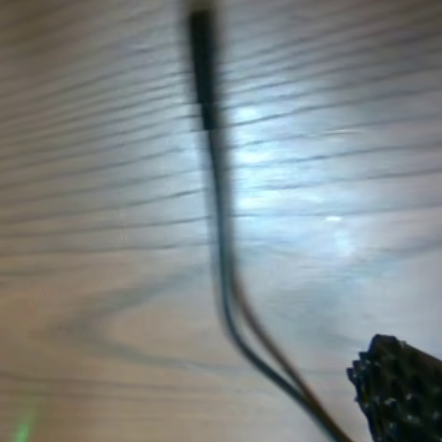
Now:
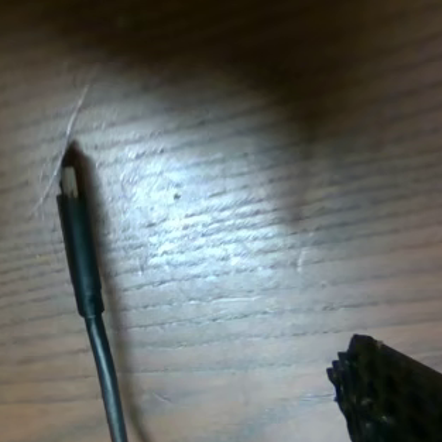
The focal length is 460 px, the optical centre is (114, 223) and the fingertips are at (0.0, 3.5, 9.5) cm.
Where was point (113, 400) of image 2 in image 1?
[218, 247]
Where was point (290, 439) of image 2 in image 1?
[379, 298]
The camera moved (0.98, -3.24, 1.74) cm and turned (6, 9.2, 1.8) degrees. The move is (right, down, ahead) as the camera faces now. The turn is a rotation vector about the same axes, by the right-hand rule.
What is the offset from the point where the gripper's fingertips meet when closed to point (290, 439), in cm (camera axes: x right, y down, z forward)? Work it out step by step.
Same point in image 1: (379, 298)
Lens distortion: small
With the camera's turn undone = (379, 298) rotated by (-6, -9.2, -1.8) degrees = (295, 334)
Shift in y = 334 - 439 = -105 px
Pixels from centre = 334 - 223 = 111 px
Depth = (focal length * move down - pixels from centre * move ahead) / shift = (460 * (-3.24) - 111 * 1.74) / (-105) = (-1490.4 - 193.14) / (-105) = -1683.54 / (-105) = 16.0 cm
Right of the camera = (x - centre x) * depth / focal length = (290 - 114) * 16.0 / 460 = 6.1 cm
Down from the camera = (y - centre y) * depth / focal length = (439 - 223) * 16.0 / 460 = 7.5 cm
From the fingertips = (right, down, depth) - fingertips = (6.1, 7.5, 16.0) - (0.0, 3.5, 9.5) = (6.1, 4.0, 6.5) cm
Between the fingers? no
